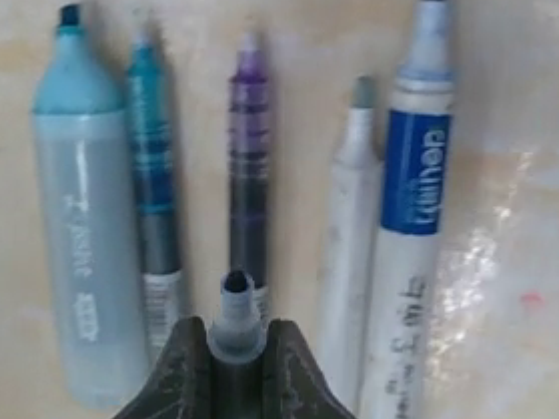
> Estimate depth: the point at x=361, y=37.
The camera is 7.9 in from the point at x=361, y=37.
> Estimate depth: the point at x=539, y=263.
The camera is 8.2 in from the point at x=539, y=263.
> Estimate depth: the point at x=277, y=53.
The camera is 8.1 in from the point at x=277, y=53.
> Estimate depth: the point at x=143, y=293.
The camera is 8.7 in from the point at x=143, y=293.
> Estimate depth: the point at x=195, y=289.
The camera is 8.8 in from the point at x=195, y=289.
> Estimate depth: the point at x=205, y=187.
The camera is 8.5 in from the point at x=205, y=187.
